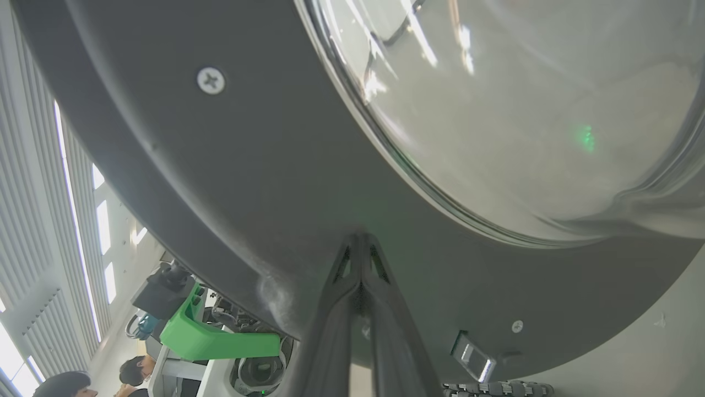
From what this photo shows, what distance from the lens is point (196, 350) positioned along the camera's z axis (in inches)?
7.28
